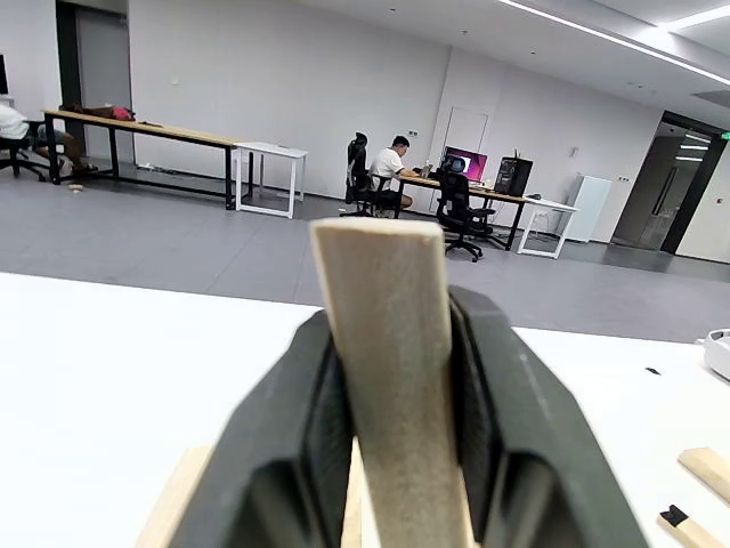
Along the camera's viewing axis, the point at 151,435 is 29.3 cm out.
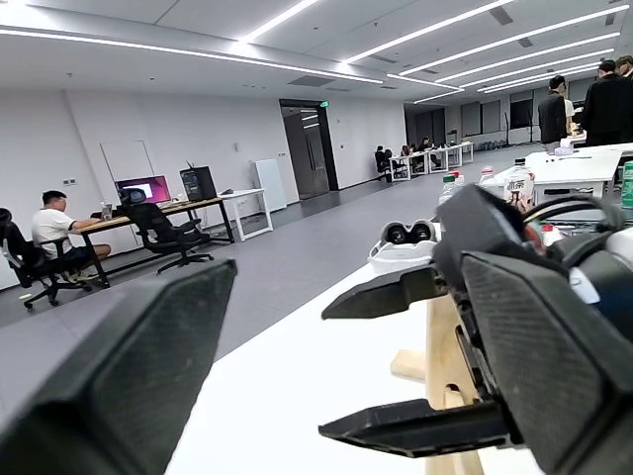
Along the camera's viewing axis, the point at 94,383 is 4.9 cm out.
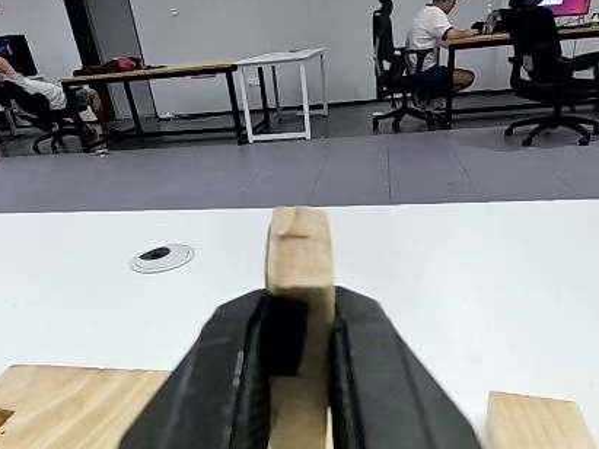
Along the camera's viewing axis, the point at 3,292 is 37.8 cm out.
